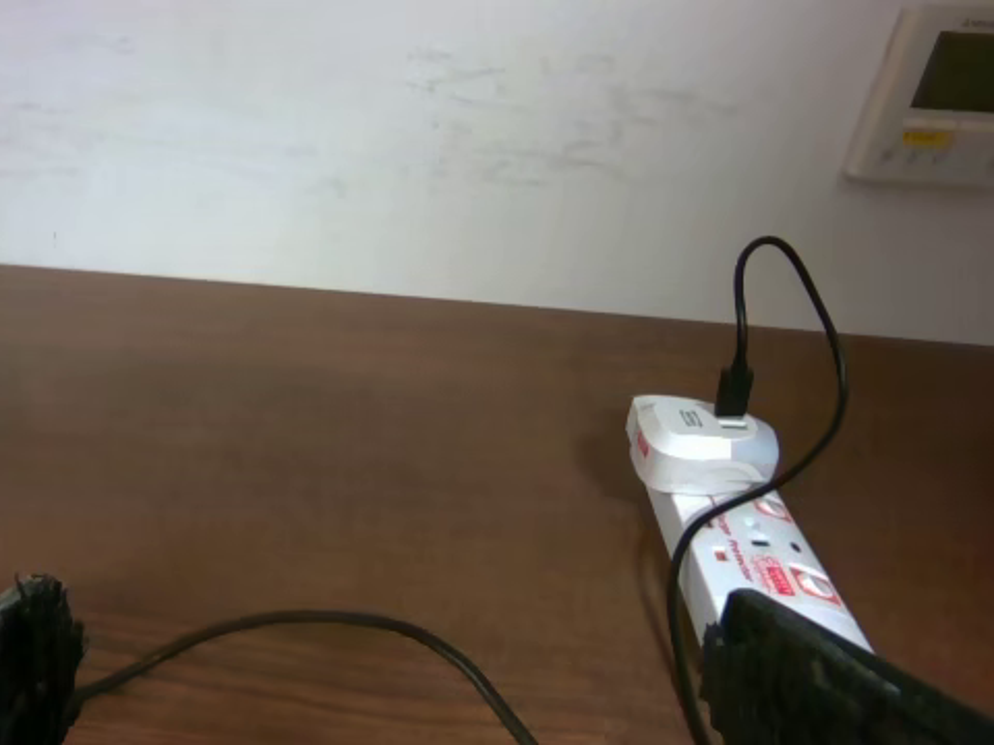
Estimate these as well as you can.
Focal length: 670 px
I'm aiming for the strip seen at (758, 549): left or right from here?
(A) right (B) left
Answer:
A
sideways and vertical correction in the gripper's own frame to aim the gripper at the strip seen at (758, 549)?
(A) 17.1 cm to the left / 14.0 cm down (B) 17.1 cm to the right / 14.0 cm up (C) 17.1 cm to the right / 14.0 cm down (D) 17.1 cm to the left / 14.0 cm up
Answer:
C
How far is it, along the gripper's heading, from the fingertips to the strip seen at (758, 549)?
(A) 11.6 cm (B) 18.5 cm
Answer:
B
